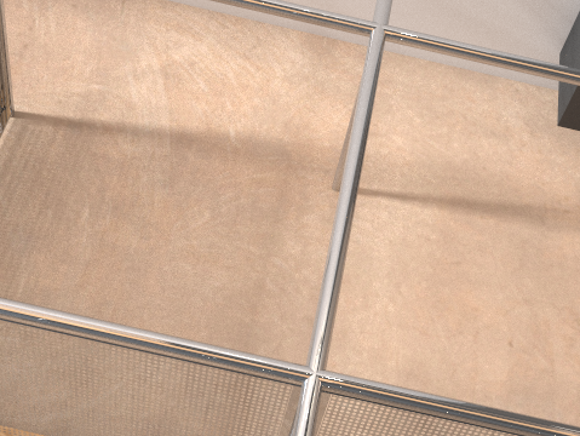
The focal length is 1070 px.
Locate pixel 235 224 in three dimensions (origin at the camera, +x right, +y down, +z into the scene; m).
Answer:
(-0.09, 0.01, 1.74)

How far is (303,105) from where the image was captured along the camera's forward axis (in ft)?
6.30

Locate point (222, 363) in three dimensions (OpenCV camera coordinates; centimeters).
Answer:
(-7, 16, 117)

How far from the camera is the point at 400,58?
6.65 ft

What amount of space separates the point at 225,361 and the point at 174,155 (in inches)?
27.8

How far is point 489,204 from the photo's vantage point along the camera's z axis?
184 centimetres

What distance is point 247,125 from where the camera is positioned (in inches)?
73.8

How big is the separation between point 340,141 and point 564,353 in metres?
0.53

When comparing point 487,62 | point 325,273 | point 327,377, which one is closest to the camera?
point 327,377

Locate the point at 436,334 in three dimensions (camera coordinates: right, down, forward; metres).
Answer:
(0.23, 0.18, 1.67)

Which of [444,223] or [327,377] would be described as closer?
[327,377]

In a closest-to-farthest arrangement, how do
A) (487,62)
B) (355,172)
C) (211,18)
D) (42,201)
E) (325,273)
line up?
(325,273) < (355,172) < (487,62) < (42,201) < (211,18)

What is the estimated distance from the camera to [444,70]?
6.63 feet

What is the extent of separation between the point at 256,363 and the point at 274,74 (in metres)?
0.89

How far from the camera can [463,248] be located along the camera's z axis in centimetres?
178

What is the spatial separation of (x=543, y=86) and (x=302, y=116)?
1.59 feet

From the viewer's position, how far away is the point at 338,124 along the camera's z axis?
1.90 metres

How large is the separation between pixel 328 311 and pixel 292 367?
0.09 m

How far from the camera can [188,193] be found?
177cm

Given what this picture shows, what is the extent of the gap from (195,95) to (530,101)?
2.06ft

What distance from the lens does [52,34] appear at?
76.4 inches

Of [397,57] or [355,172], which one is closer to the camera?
[355,172]

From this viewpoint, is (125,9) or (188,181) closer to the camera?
(188,181)
